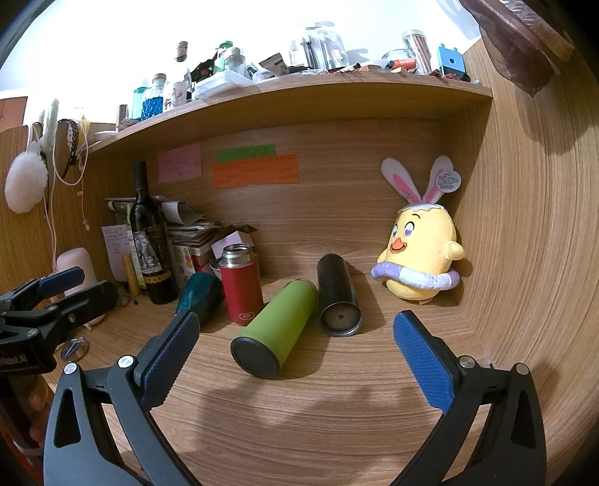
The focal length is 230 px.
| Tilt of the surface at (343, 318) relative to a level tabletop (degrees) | 90 deg |
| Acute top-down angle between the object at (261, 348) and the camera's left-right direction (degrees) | 63 deg |
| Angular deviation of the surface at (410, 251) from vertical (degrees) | 29 deg |
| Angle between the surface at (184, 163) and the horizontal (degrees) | 88 deg |
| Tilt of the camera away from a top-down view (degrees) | 73 deg |
